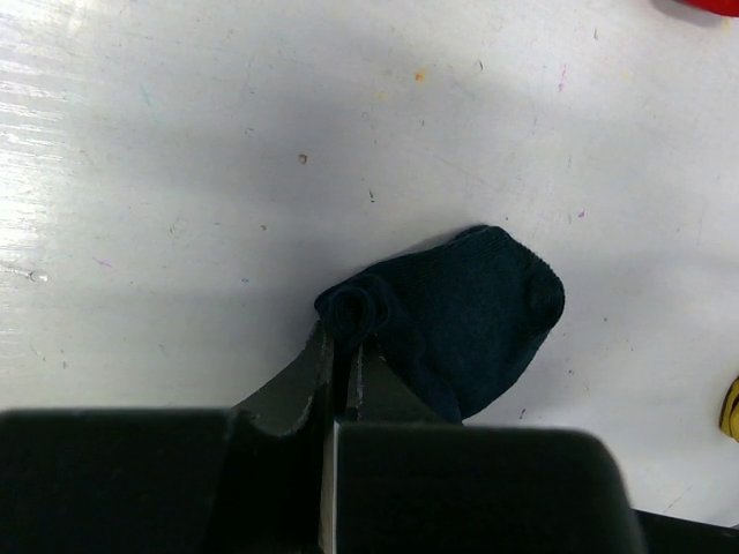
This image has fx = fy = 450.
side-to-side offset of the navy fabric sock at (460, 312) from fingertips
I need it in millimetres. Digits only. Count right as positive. +40
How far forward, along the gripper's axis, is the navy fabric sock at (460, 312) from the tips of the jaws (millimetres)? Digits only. 17
